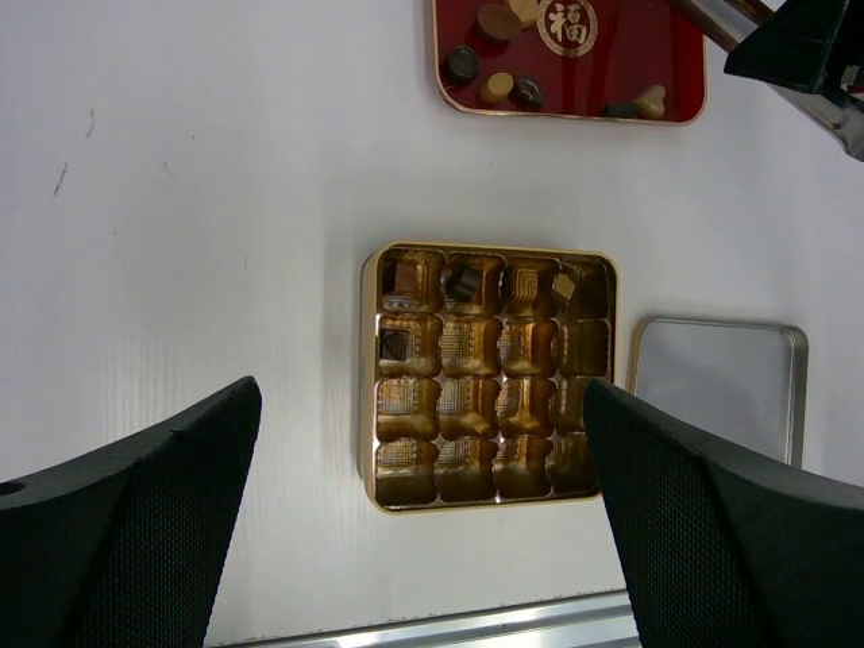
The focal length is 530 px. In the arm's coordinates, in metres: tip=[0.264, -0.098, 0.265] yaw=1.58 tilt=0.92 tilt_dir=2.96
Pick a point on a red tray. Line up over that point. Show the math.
Red tray: at (645, 46)
Where the gripper would land: (341, 359)
Gap right in the picture ≈ 0.254 m
Gap up in the picture ≈ 0.265 m
Picture right, in the arm's axes = (cos(yaw), sin(yaw)) = (cos(1.58), sin(1.58)) = (-0.009, 1.000)
Picture up, in the arm's axes = (-sin(yaw), cos(yaw)) = (-1.000, -0.009)
Move = gap right × picture right + gap up × picture up = 0.254 × (-0.009, 1.000) + 0.265 × (-1.000, -0.009) = (-0.267, 0.252) m
Goal = tip + move = (0.264, -0.098) + (-0.267, 0.252) = (-0.003, 0.154) m
Distance to move = √((-0.267)² + 0.252²) = 0.367 m
Lined up before the move (within 0.02 m)? 0.367 ≥ 0.02, so no
